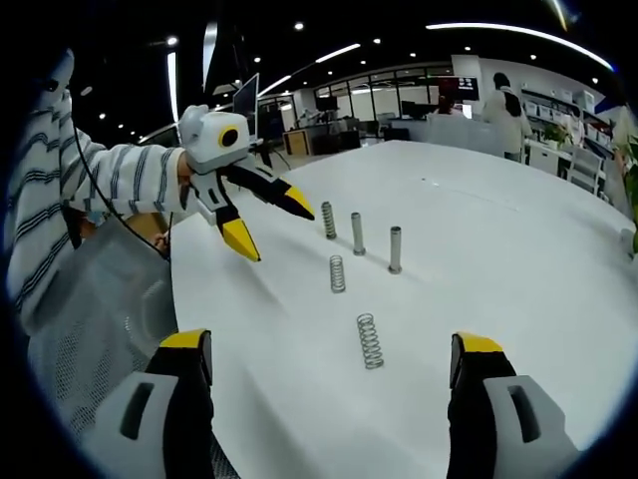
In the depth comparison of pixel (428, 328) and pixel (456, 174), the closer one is pixel (428, 328).
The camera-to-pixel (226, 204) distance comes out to 21 centimetres.
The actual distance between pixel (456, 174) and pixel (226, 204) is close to 59 centimetres.
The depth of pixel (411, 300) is 21 centimetres.
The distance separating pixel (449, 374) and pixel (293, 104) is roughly 673 centimetres.
